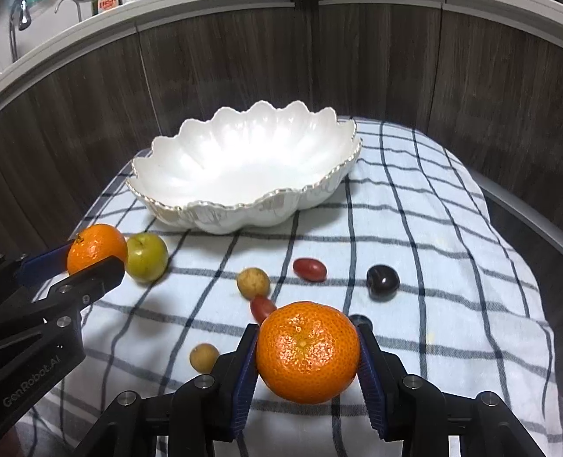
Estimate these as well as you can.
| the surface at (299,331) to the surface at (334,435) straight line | 10.0 cm |
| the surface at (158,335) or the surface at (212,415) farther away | the surface at (158,335) |
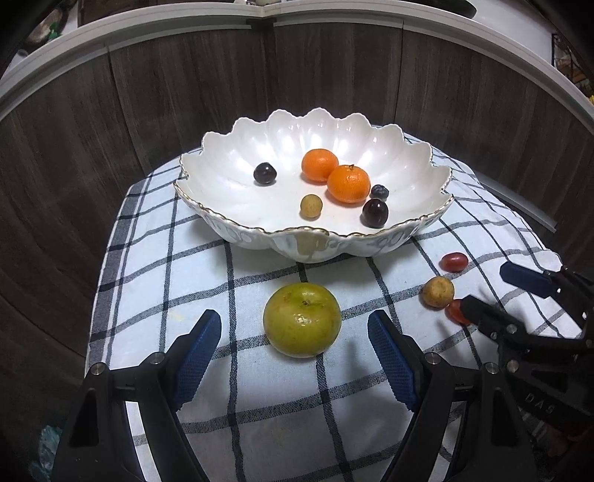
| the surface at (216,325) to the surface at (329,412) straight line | 8.8 cm |
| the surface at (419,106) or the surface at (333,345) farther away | the surface at (419,106) |
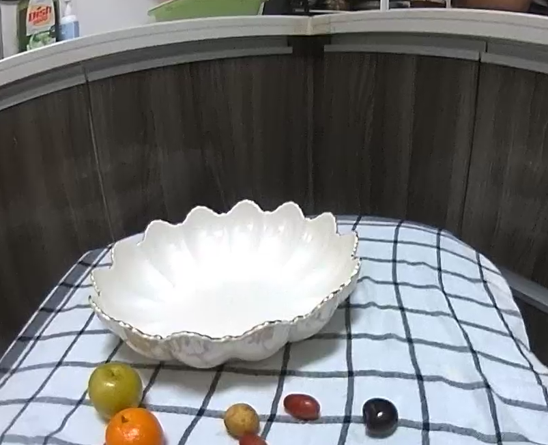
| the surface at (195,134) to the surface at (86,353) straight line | 45.9 cm |
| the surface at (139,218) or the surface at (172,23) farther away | the surface at (139,218) |
